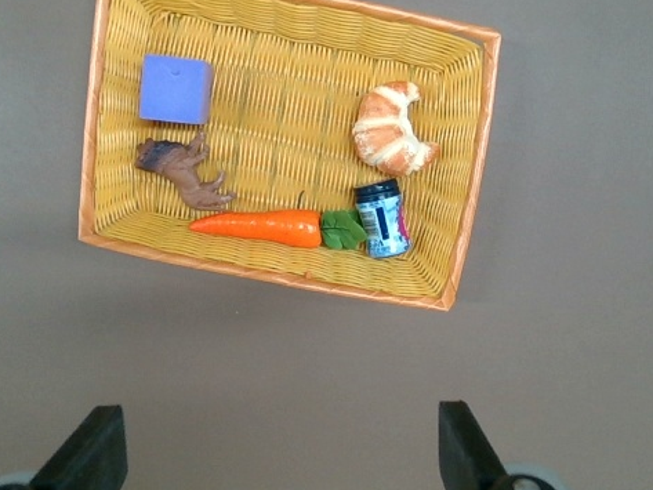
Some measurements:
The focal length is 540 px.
How far does the hand have to reach forward to get level with the purple cube?
=> approx. 37.0 centimeters
Which horizontal and vertical shift centers the end effector on the purple cube?
=> 12.4 centimeters to the left, 14.6 centimeters up
